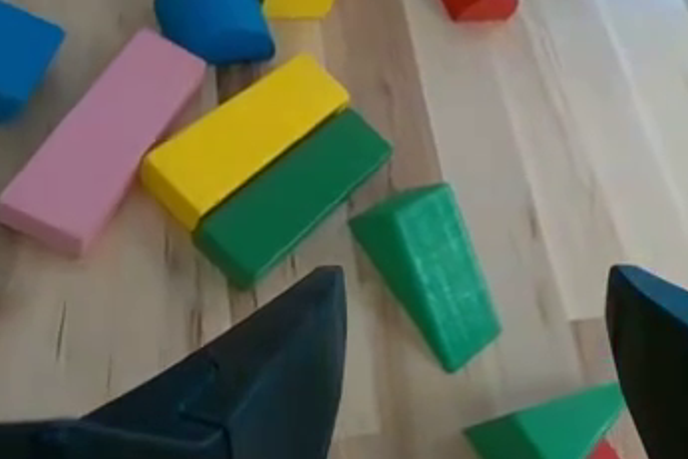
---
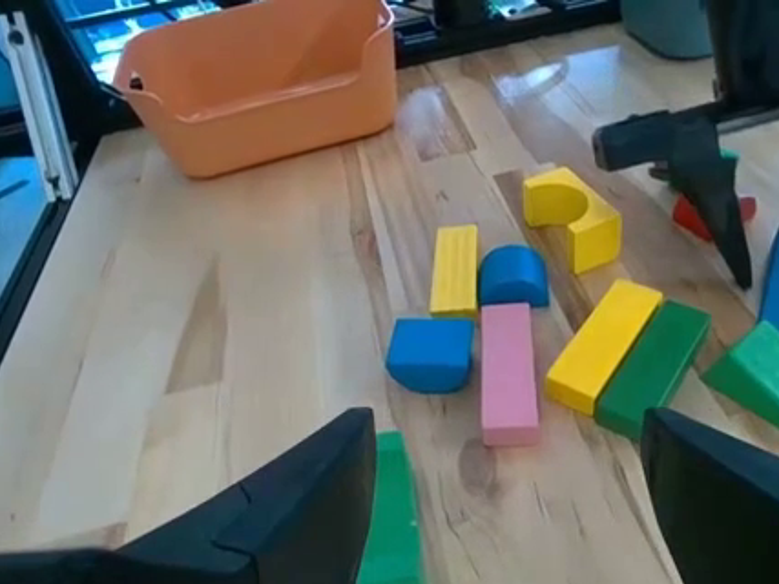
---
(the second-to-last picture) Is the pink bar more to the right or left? Left.
